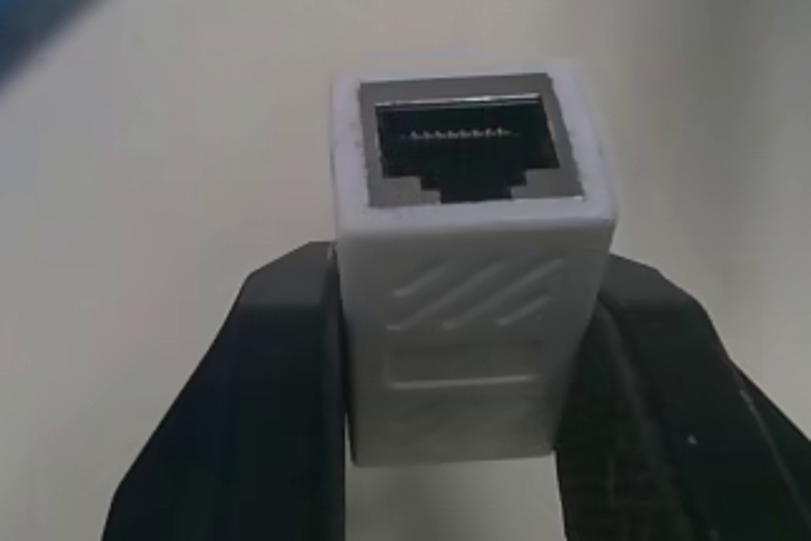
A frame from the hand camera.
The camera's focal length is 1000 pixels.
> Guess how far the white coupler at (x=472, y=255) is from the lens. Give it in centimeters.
about 7.4 cm
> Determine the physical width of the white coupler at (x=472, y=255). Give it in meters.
about 0.020 m
